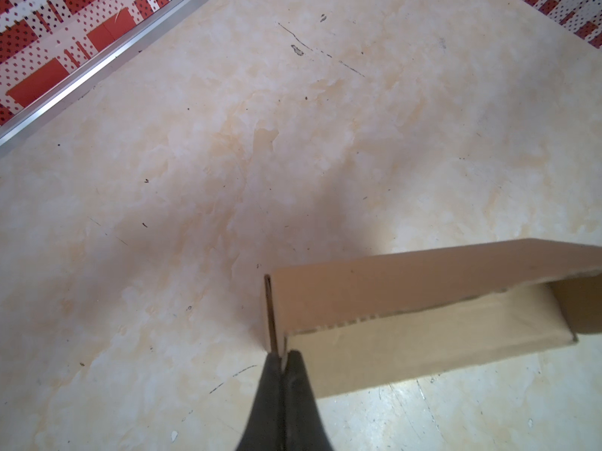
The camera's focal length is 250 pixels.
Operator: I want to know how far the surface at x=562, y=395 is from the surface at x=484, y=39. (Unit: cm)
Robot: 47.2
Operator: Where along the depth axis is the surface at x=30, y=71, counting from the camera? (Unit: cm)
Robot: 28.1
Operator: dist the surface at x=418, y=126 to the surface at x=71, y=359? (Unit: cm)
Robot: 46.0
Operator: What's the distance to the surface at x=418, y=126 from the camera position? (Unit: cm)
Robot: 35.7
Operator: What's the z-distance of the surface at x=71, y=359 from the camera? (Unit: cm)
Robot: 21.7
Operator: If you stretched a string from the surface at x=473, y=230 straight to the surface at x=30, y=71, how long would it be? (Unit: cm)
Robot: 56.7
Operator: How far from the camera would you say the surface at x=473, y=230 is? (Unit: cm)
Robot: 32.8
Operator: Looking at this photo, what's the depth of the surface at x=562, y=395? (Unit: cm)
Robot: 29.2
